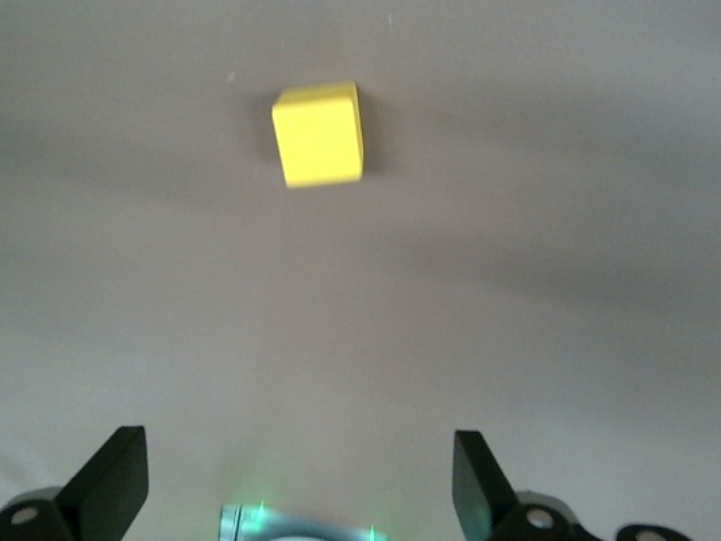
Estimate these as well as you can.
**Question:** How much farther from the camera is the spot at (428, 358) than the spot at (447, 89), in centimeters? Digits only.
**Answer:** 12.1

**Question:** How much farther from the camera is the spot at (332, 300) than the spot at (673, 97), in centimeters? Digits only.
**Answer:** 10.0

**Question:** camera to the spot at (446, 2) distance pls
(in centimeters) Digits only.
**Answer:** 31.2

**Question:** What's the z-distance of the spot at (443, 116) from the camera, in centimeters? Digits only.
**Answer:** 34.8

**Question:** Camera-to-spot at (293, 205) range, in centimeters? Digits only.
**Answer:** 39.0

